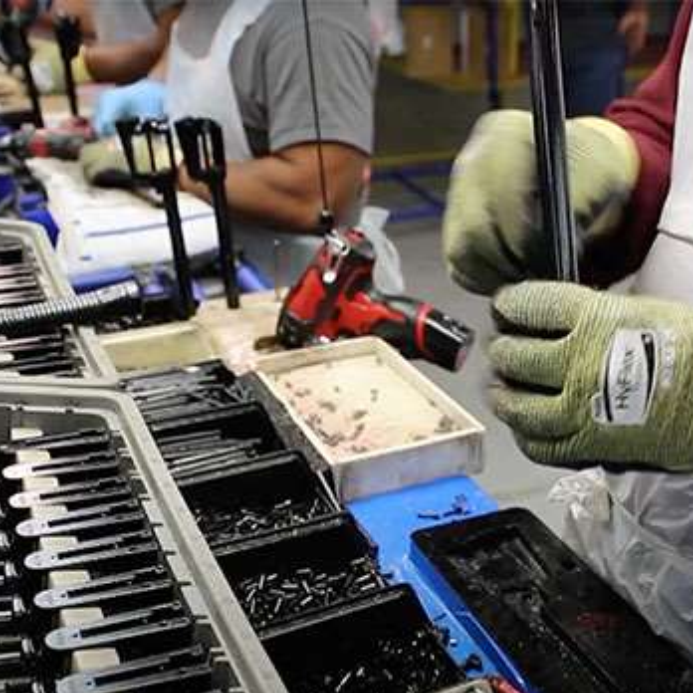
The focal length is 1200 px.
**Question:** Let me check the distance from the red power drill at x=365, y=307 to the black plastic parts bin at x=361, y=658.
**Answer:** ~39.8 cm

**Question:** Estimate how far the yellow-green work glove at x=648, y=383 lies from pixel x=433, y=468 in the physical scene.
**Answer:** ~37.5 cm

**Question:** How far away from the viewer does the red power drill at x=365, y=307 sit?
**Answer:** ~110.9 cm

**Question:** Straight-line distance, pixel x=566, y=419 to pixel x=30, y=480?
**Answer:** ~33.5 cm

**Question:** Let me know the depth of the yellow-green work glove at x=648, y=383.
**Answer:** ~65.8 cm

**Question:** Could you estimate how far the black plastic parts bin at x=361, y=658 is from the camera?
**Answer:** ~81.0 cm

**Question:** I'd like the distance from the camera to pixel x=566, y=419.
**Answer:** ~69.6 cm

